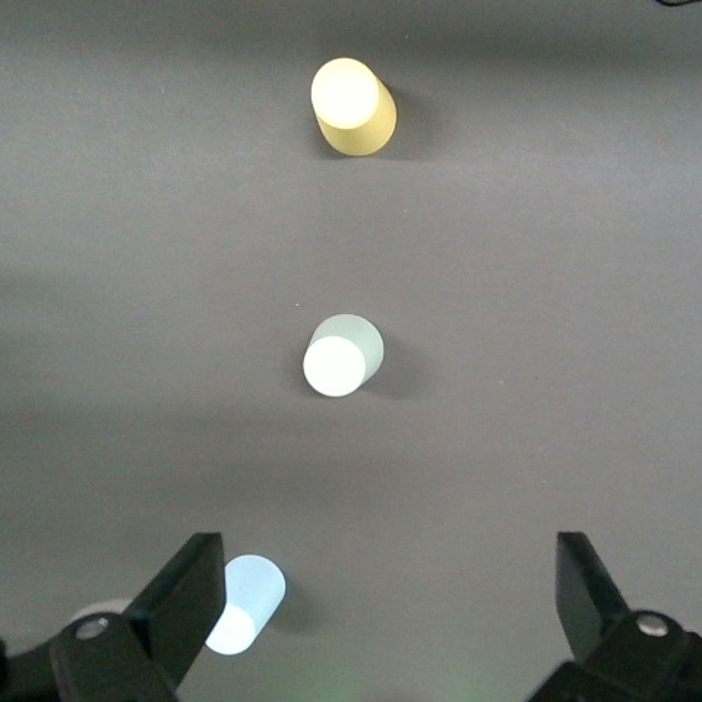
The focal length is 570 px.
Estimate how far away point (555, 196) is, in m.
0.562
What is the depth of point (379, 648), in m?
0.663
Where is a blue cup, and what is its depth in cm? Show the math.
Location: (244, 604)
Edge pixels: (236, 654), (261, 556)
Span in pixels = √((261 - 236)² + (654 - 556)²) = 101 px
Actual span ≈ 10.5 cm
Distance = focal length × actual span / span in pixels = 570 × 10.5 / 101 = 59.3 cm
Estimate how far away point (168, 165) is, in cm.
56.7
